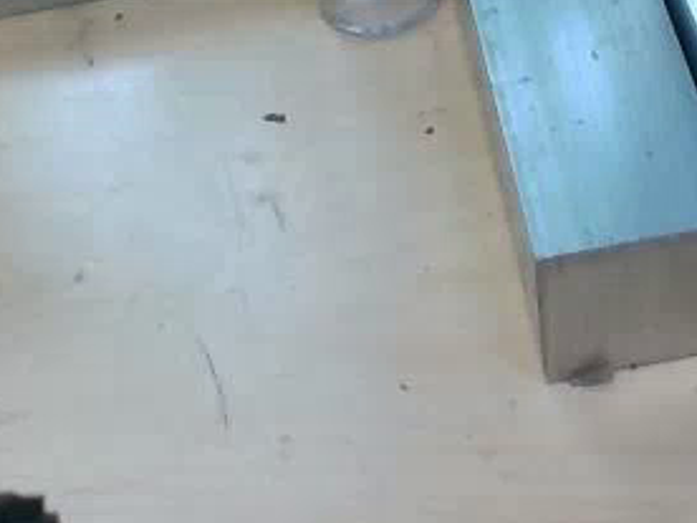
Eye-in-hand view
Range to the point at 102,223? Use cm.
approximately 45.1 cm
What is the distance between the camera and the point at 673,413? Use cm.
approximately 37.9 cm
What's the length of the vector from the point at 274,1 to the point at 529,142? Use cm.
approximately 15.3 cm
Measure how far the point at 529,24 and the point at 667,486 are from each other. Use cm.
approximately 12.6 cm
